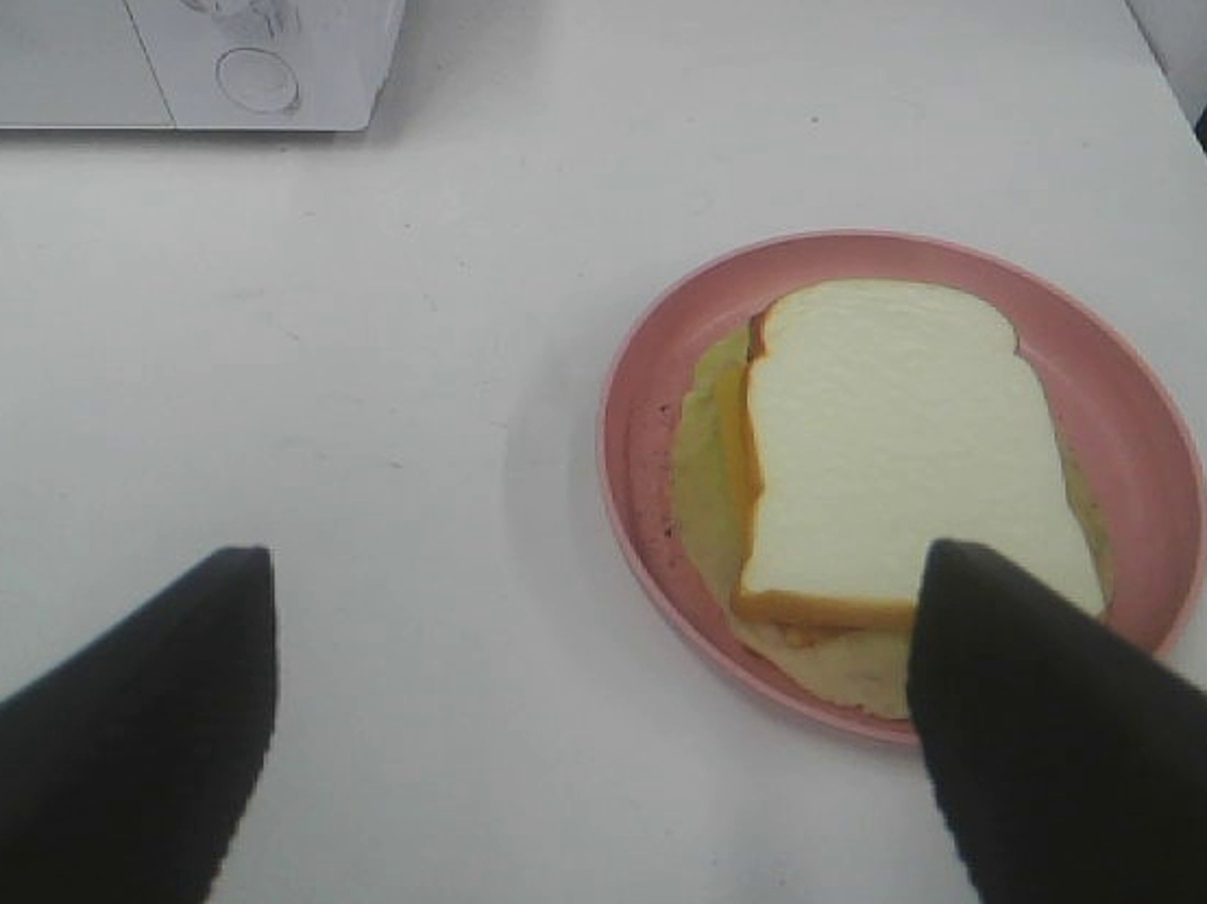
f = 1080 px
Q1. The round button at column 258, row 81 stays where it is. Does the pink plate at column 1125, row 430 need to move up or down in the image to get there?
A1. Up

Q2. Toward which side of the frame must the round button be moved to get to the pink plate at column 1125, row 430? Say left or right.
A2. Right

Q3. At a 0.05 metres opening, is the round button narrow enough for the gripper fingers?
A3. Yes

